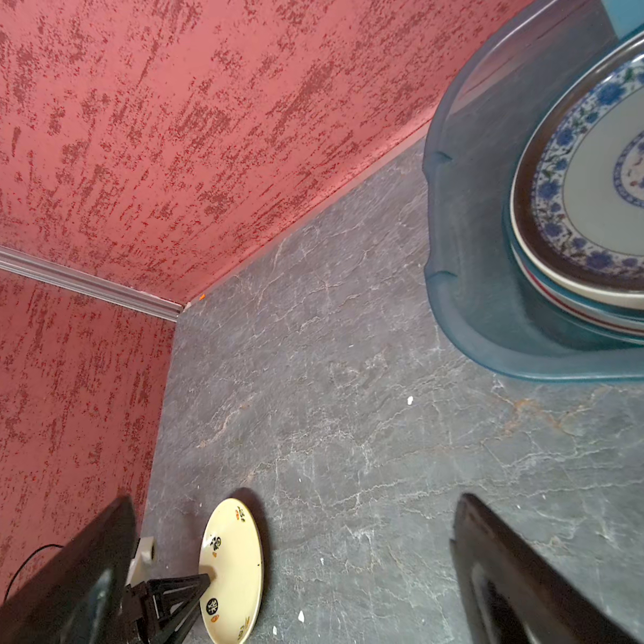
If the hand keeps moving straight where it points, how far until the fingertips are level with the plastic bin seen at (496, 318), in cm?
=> 20.3 cm or so.
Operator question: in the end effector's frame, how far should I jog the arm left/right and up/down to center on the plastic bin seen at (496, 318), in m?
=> The in-plane displacement from the gripper axis to the plastic bin seen at (496, 318) amounts to 0.177 m to the right and 0.052 m down.
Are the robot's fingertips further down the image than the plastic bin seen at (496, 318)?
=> Yes.
